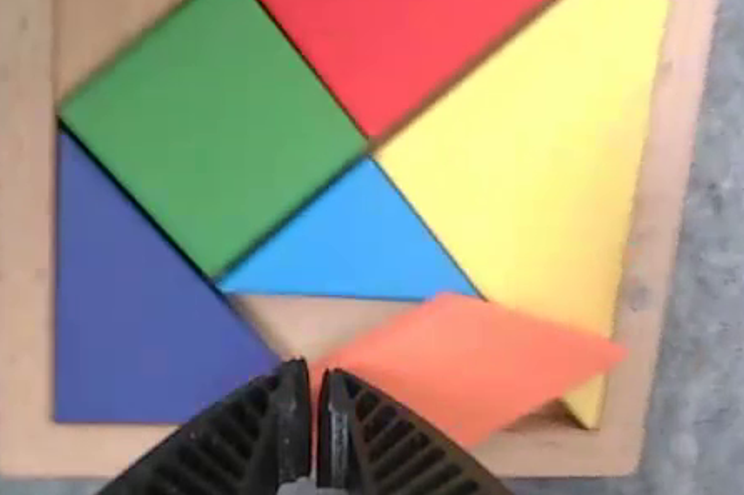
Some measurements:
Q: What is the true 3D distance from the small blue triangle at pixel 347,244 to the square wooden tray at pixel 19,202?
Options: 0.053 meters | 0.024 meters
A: 0.053 meters
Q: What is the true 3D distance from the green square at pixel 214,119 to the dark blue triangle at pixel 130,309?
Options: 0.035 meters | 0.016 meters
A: 0.035 meters
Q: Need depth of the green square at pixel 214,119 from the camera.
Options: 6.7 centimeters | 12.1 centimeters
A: 12.1 centimeters
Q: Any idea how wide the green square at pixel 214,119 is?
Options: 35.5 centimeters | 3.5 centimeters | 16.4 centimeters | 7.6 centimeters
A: 3.5 centimeters
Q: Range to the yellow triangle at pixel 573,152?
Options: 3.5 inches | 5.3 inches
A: 5.3 inches
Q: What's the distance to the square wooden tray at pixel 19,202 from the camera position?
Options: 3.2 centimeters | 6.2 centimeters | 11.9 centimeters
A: 11.9 centimeters
